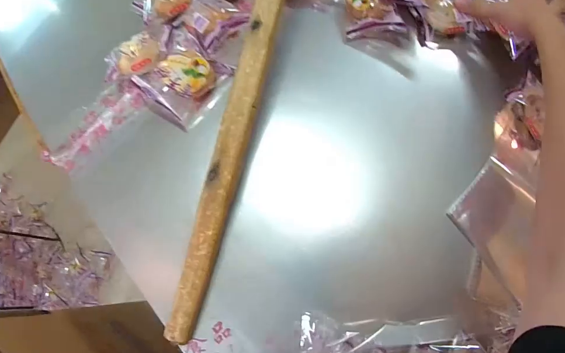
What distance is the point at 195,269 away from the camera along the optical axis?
12.47 inches

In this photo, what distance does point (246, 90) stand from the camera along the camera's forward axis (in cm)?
34.0

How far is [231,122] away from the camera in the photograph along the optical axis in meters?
0.334

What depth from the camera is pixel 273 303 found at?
3.260 feet

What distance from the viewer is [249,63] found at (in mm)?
344

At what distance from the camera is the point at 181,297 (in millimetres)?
312

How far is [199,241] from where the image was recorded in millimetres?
319
